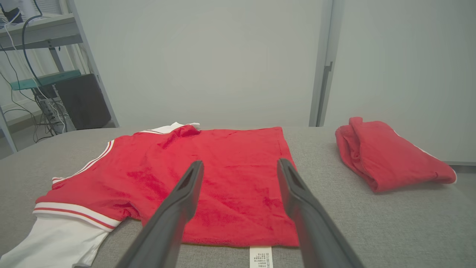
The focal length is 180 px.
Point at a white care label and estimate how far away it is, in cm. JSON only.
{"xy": [260, 252], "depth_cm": 20.6}
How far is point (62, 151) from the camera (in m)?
0.440
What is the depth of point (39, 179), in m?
0.343
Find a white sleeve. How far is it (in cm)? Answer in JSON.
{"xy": [60, 245], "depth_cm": 22.4}
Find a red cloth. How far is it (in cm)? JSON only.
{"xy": [392, 164], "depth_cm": 26.7}
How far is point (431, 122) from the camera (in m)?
0.708
